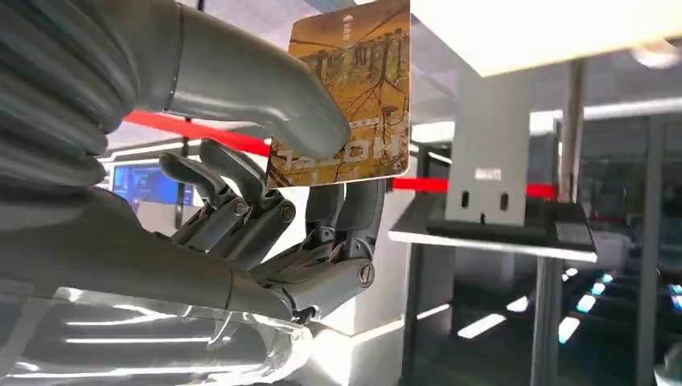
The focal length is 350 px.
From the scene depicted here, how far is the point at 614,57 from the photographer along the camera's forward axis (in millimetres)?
2147

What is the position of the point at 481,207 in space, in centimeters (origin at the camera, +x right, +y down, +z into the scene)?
(39.0, 3.2, 97.0)

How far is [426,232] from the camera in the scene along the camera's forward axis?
99.6cm

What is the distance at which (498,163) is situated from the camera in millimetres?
982

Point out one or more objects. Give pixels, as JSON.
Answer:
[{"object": "golden-brown printed card", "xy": [347, 96]}]

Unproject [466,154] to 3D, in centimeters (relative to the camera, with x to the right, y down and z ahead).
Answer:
(36.8, -12.0, 102.1)

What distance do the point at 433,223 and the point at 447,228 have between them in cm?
4.4

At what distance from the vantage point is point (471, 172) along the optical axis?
1.00 meters

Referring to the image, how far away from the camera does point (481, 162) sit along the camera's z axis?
3.283ft

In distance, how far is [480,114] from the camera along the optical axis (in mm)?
1026

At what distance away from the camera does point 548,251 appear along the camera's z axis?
87.3cm

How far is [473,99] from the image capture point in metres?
1.04
